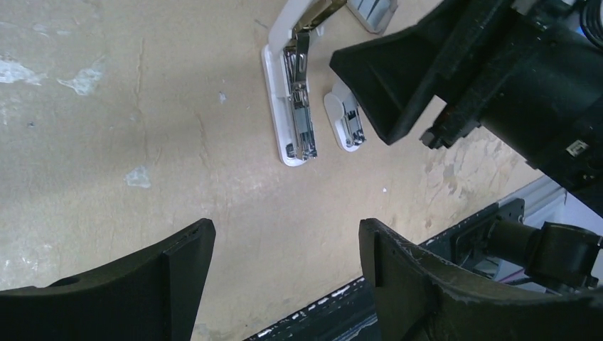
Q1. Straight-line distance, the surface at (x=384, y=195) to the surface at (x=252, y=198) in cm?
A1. Around 16.4 cm

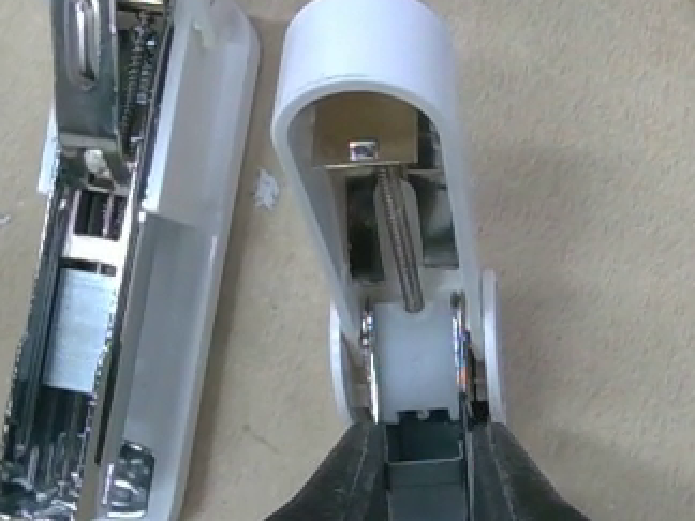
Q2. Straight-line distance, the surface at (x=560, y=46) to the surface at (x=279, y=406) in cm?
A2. Around 8.5 cm

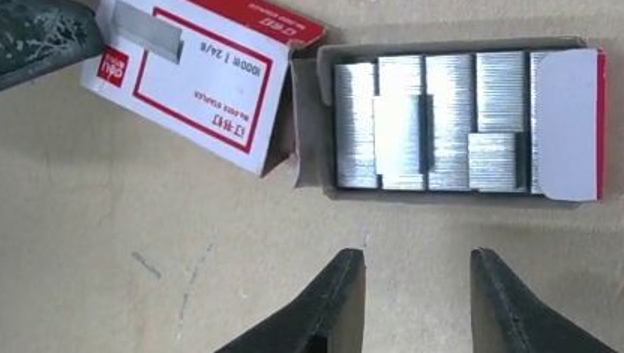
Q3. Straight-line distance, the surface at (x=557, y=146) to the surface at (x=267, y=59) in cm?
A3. Around 7.8 cm

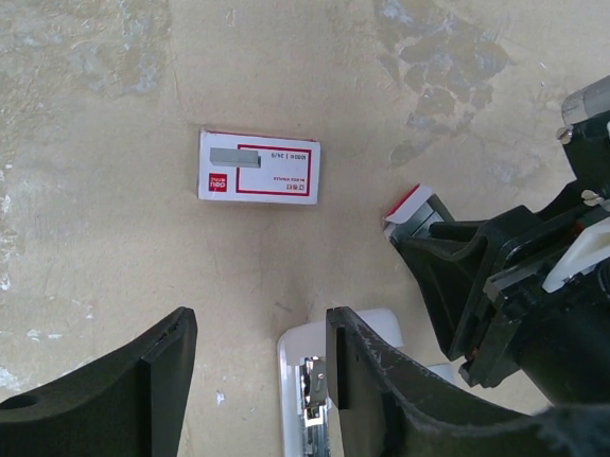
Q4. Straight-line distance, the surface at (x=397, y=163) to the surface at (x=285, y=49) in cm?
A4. Around 10.0 cm

